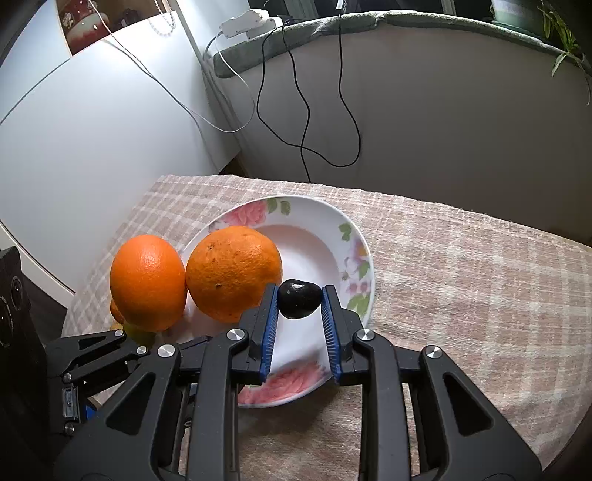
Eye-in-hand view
**Question:** Please compare the surface at [469, 366] and the plate at [302, 253] and say which is nearer to the camera.
**Answer:** The surface at [469, 366]

**Question:** In terms of distance to the camera, which is greater: the checked tablecloth at [462, 266] or the small dark fruit at [299, 303]?
**Answer:** The checked tablecloth

**Question:** Tell me how far into the scene the surface at [347, 180] sits, measured from the camera.
**Answer:** 58.2 cm

**Question:** which is deeper the surface at [202, 256] or the surface at [353, 108]
**Answer:** The surface at [353, 108]

**Question:** Estimate depth: the surface at [276, 264].
**Answer:** 15.0 cm

